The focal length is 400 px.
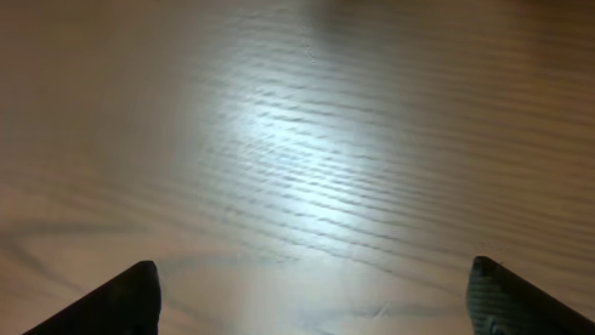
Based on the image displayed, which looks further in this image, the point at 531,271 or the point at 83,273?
the point at 83,273

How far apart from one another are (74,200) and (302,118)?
0.454 feet

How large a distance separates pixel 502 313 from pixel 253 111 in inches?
4.72

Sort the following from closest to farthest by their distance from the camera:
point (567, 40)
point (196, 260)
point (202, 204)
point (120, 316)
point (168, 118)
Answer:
point (120, 316)
point (567, 40)
point (168, 118)
point (202, 204)
point (196, 260)

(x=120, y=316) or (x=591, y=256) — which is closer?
(x=120, y=316)

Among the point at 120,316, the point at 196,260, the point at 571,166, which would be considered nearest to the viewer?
the point at 120,316

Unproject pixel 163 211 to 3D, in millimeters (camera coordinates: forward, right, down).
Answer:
(207, -69, 23)

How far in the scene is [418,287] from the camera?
0.657 ft

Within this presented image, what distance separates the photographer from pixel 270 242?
0.20 metres

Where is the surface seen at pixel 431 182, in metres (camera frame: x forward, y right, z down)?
(0.167, 0.058, 0.006)

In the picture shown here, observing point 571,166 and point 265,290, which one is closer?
point 571,166

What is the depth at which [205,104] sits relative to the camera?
0.556ft

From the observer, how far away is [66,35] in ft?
0.54

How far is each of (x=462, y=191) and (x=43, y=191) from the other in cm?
21.4

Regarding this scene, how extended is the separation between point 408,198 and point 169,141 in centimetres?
11.2

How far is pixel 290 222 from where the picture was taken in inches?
7.66

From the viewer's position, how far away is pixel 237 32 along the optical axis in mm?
150

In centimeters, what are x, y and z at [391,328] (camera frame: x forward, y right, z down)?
(22.0, 5.2, 8.9)

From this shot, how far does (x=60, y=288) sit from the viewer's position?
0.854ft

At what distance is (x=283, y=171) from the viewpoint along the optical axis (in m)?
0.18

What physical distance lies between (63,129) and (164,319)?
135mm

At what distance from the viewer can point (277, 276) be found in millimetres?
216

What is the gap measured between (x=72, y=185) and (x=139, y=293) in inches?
5.86
